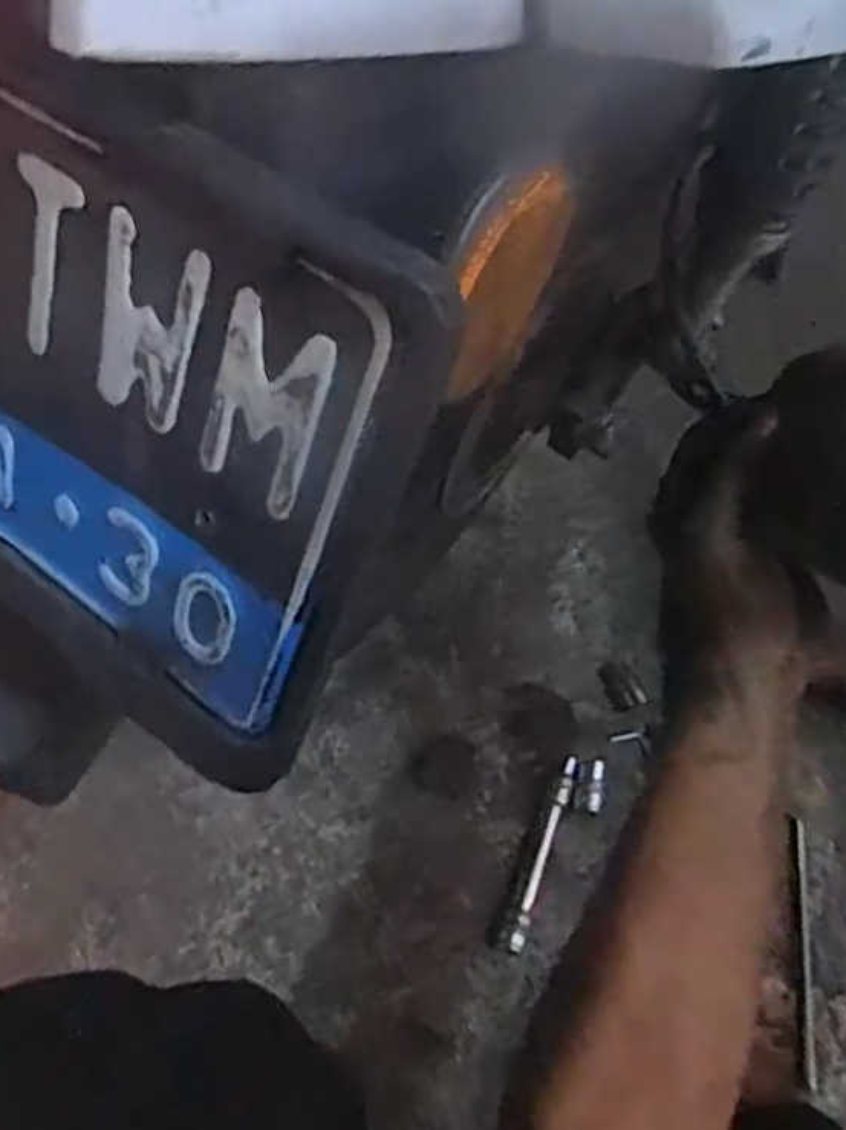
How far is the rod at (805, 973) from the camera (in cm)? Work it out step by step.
Edge pixels: (800, 820), (808, 1093)
Real size across the view ≈ 18.8 cm
Size in the image = √((808 − 800)² + (1093 − 820)²) = 273 px
Focal length ≈ 910 px
Distance = focal length × real size / size in the image = 910 × 18.8 / 273 = 62.7 cm
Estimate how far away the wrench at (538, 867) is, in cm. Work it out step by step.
Edge pixels: (571, 757), (506, 952)
Real size across the view ≈ 14.8 cm
Size in the image = √((571 − 506)² + (952 − 757)²) = 206 px
Distance = focal length × real size / size in the image = 910 × 14.8 / 206 = 65.4 cm
